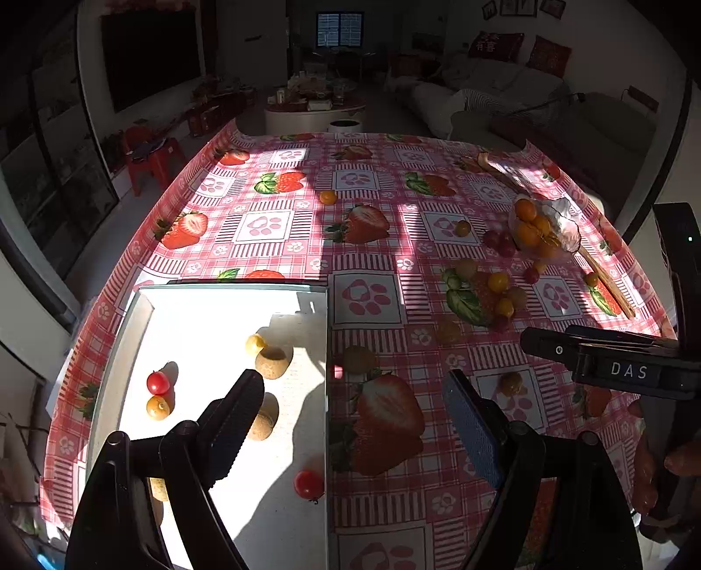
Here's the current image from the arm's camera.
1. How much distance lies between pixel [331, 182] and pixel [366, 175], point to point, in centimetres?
6.3 centimetres
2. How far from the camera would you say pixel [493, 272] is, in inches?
11.8 inches
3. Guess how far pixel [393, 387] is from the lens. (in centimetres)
21.3 centimetres
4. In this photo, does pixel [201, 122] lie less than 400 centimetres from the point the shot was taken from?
Yes
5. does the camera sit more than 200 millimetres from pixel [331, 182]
Yes
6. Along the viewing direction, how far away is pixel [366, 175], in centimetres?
42.2 centimetres
